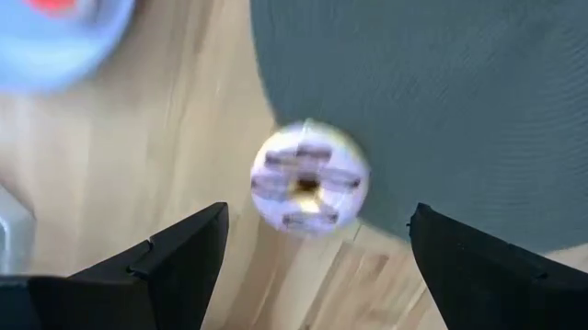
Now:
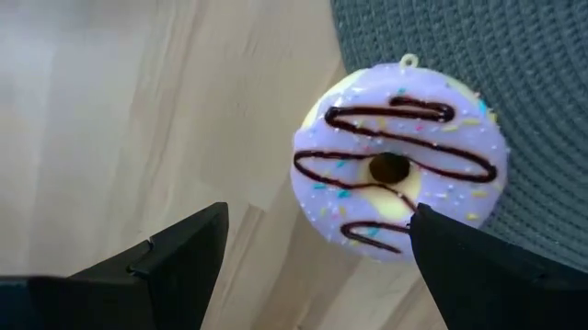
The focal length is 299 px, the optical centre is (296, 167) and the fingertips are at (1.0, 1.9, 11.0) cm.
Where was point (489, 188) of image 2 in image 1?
[357, 192]
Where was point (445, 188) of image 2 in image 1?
[336, 191]
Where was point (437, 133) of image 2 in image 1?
[326, 162]
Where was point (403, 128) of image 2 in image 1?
[308, 160]
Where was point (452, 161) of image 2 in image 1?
[337, 176]
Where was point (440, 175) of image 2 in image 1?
[331, 184]
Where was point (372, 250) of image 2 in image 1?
[302, 233]
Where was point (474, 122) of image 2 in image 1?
[344, 156]
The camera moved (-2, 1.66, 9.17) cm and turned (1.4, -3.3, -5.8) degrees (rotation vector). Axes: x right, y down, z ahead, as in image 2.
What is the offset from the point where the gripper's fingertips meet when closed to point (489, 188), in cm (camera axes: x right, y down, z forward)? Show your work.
Match in image 1: (357, 192)
Lens distortion: small
Corrected for the turn = (357, 192) rotated by (-1.4, 3.3, 5.8) degrees = (372, 207)
Parallax in x = 372 − 489 = -117 px
Pixels from centre = 372 − 296 = 76 px
Depth = (focal length × move right − pixels from centre × move ahead) / parallax = (299 × (-2) − 76 × 9.17) / (-117) = (-598 − 696.92) / (-117) = -1294.92 / (-117) = 11.1 cm
Right of the camera = (x − centre x) × depth / focal length = (489 − 296) × 11.1 / 299 = 7.2 cm
Down from the camera = (y − centre y) × depth / focal length = (188 − 167) × 11.1 / 299 = 0.8 cm
From the fingertips = (right, down, depth) − fingertips = (7.2, 0.8, 11.1) − (1.0, 1.9, 11.0) = (6.2, -1.1, 0.1) cm
Between the fingers? no
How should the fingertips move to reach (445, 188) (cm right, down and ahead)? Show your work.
Match in image 1: (336, 191)
Lens distortion: small
Corrected for the turn = (336, 191) rotated by (-1.4, 3.3, 5.8) degrees = (351, 203)
Parallax in x = 351 − 445 = -94 px
Pixels from centre = 351 − 296 = 55 px
Depth = (focal length × move right − pixels from centre × move ahead) / parallax = (299 × (-2) − 55 × 9.17) / (-94) = (-598 − 504.35) / (-94) = -1102.35 / (-94) = 11.7 cm
Right of the camera = (x − centre x) × depth / focal length = (445 − 296) × 11.7 / 299 = 5.8 cm
Down from the camera = (y − centre y) × depth / focal length = (188 − 167) × 11.7 / 299 = 0.8 cm
From the fingertips = (right, down, depth) − fingertips = (5.8, 0.8, 11.7) − (1.0, 1.9, 11.0) = (4.8, -1.1, 0.7) cm
Between the fingers? maybe
